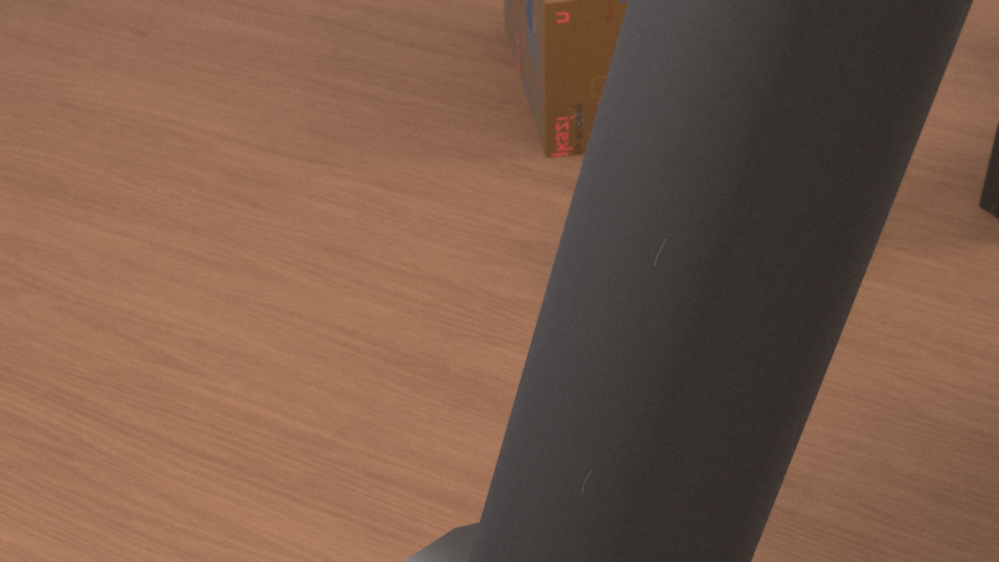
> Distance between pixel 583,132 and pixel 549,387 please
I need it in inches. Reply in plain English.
Best guess: 20 inches.
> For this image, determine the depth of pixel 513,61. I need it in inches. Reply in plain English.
Around 34 inches.
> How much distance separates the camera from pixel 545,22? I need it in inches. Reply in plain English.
Looks like 29 inches.
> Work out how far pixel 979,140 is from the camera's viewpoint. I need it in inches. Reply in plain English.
Its depth is about 31 inches.
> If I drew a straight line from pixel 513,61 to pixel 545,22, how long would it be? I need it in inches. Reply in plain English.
Somewhere around 6 inches.
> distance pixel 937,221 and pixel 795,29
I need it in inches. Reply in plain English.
About 21 inches, straight-line.
